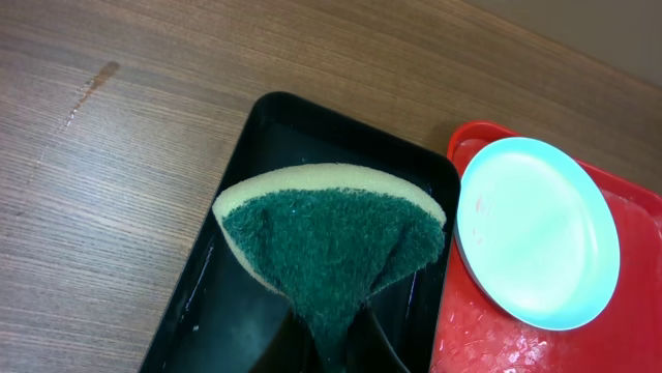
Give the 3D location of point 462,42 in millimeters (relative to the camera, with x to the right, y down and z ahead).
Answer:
(155, -170, 395)

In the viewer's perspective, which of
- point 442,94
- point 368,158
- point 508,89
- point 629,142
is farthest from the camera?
point 629,142

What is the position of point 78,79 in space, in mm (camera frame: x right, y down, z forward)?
(-211, -90, 276)

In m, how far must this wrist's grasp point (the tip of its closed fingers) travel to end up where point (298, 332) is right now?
0.027

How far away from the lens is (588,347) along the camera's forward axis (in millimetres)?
319

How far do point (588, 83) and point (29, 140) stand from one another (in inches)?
23.57

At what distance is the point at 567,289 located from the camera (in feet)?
1.087

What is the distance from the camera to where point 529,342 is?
12.05 inches

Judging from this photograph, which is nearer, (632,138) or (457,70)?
(457,70)

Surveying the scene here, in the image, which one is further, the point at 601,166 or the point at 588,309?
the point at 601,166

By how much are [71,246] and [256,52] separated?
22.4 cm

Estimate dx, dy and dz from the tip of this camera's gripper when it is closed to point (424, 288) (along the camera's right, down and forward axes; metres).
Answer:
(0.078, 0.050, 0.183)

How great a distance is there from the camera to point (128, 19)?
0.989 ft

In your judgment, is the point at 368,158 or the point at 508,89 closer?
the point at 368,158

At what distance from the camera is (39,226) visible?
0.239 meters

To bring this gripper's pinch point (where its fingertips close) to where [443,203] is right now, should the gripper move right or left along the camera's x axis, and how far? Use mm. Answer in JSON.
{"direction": "right", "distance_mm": 101}

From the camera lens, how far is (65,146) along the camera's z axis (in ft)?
0.849

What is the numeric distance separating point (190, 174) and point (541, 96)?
15.86 inches

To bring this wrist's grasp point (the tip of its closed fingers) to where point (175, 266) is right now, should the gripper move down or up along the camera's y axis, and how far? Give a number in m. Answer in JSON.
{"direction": "down", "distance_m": 0.027}

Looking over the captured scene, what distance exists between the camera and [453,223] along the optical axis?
280 mm

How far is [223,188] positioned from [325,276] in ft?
0.622

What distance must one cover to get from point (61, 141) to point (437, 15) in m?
0.401

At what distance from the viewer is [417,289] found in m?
0.286

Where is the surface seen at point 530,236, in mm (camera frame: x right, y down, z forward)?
(201, 50, 338)

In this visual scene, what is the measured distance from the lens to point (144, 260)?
0.250m

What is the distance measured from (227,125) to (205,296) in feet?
0.470

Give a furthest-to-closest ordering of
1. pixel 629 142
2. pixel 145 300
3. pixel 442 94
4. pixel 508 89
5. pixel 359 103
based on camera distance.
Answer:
pixel 629 142
pixel 508 89
pixel 442 94
pixel 359 103
pixel 145 300
